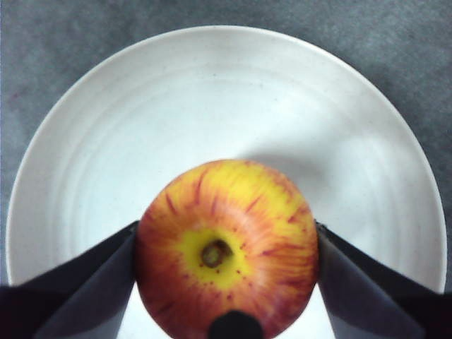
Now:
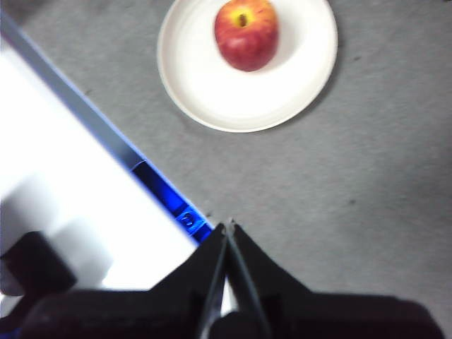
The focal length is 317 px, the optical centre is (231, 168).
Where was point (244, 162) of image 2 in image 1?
out of view
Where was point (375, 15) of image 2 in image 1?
out of view
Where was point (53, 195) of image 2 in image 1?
out of view
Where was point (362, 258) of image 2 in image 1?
out of view
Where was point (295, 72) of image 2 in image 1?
hidden
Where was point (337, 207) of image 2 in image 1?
out of view
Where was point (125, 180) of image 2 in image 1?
out of view
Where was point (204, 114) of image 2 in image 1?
out of view
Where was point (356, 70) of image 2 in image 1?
out of view
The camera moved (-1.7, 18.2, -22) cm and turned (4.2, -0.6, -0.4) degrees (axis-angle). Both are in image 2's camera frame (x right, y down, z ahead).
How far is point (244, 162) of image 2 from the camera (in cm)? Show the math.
Same point in image 1: out of view, so can't triangulate
Depth by eye ~ 37.2 cm
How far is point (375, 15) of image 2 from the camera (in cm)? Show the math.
Same point in image 1: out of view, so can't triangulate
Depth by eye ~ 37.1 cm
